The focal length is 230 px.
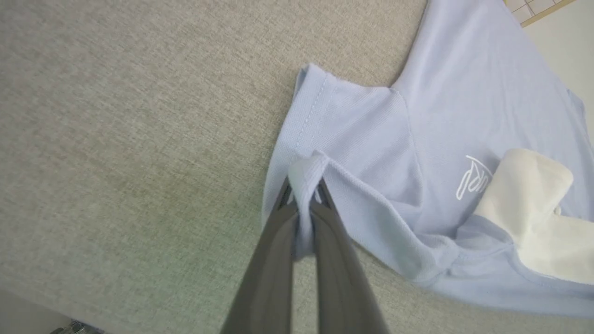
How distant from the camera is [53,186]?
0.090 m

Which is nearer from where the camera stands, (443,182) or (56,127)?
(56,127)

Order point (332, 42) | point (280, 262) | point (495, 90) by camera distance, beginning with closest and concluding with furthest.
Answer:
point (280, 262) → point (332, 42) → point (495, 90)

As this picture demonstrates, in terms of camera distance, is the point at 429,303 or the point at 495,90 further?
the point at 495,90

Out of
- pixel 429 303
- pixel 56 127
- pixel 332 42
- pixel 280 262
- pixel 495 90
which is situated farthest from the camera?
pixel 495 90

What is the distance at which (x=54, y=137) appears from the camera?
0.092m

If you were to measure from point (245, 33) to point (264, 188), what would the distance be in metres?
0.087

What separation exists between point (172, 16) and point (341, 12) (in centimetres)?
10.6

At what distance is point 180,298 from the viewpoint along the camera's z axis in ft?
0.343

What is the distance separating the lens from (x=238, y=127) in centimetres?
11.9

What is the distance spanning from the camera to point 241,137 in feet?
0.391

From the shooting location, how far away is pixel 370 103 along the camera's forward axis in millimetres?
145

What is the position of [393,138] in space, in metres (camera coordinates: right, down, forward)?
(0.064, -0.014, 0.149)

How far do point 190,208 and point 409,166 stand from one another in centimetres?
13.8

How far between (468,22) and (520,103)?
0.114 m

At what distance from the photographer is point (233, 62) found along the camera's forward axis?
0.400 ft

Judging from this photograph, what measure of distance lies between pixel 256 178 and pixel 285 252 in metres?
0.058

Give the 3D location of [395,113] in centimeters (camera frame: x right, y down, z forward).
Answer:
(6.6, -3.0, 15.0)

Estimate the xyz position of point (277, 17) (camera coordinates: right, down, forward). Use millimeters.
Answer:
(-11, -84, 134)

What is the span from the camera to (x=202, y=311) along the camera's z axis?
108 mm

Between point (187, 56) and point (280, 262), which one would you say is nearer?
point (280, 262)

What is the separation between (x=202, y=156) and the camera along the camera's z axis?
11.2 cm

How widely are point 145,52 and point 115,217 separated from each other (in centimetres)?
7.8
